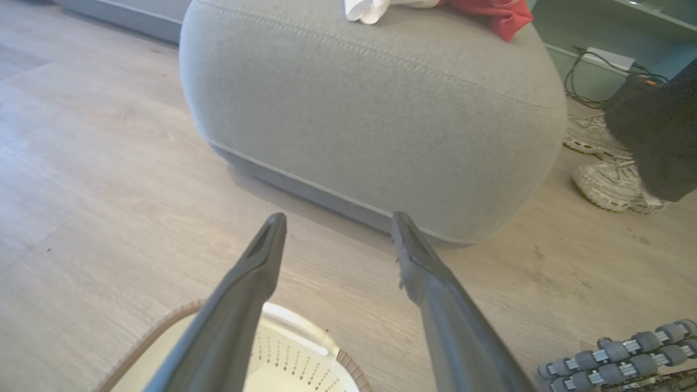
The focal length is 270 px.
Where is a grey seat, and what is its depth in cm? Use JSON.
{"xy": [371, 120], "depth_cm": 35.2}
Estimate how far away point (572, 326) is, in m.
0.490
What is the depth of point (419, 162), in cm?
35.7
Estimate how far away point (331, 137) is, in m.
0.390
